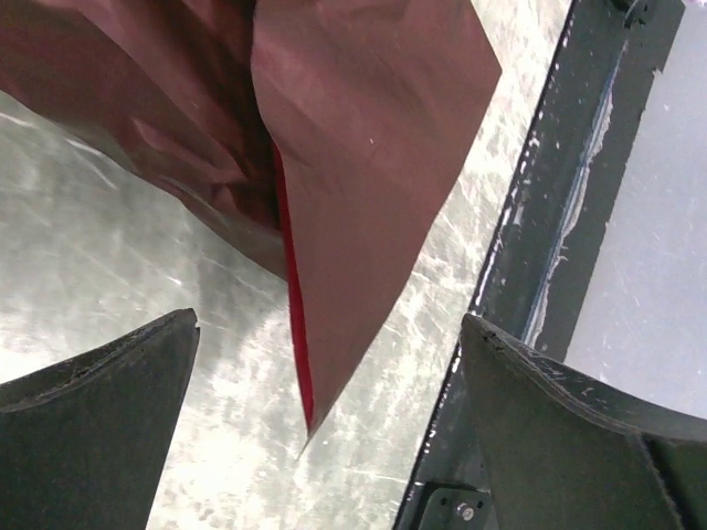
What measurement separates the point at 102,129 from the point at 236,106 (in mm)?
52

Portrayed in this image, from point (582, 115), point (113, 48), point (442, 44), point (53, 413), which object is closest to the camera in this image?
point (53, 413)

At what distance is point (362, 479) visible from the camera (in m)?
0.332

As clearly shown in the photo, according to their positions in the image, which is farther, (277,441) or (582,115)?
(582,115)

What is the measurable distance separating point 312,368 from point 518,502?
0.373ft

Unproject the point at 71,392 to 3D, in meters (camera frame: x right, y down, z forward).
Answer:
(-0.050, 0.022, 0.082)

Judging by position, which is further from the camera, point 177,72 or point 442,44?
point 442,44

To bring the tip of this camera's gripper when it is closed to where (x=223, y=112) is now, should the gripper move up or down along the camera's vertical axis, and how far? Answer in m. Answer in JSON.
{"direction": "up", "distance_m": 0.080}

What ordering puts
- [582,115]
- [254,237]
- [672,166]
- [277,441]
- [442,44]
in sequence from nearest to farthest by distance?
[254,237] < [442,44] < [277,441] < [582,115] < [672,166]

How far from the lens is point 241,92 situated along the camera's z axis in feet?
0.641

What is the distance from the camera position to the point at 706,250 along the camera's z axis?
19.97 inches

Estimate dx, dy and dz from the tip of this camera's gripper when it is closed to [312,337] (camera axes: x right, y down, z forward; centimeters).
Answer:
(-0.9, 1.2, 4.9)

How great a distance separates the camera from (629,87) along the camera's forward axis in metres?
0.410

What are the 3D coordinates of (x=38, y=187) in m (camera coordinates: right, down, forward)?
(-0.148, -0.036, 0.219)

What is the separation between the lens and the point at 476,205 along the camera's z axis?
0.350 metres

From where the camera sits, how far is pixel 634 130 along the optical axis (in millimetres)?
421

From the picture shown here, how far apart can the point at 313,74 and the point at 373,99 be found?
39 mm

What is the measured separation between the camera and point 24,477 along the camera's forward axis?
69 millimetres

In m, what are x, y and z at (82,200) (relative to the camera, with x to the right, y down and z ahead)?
(-0.132, -0.031, 0.228)

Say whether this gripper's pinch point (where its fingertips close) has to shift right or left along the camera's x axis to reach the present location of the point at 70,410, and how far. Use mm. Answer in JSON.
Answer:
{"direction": "left", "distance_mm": 41}

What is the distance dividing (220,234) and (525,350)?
7.26 inches

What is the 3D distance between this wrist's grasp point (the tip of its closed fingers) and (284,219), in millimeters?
58

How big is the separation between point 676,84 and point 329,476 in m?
0.461

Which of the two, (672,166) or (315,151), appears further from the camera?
(672,166)

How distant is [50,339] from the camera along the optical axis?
0.752 ft

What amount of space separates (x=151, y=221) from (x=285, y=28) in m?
0.120

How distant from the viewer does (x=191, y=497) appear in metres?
0.274
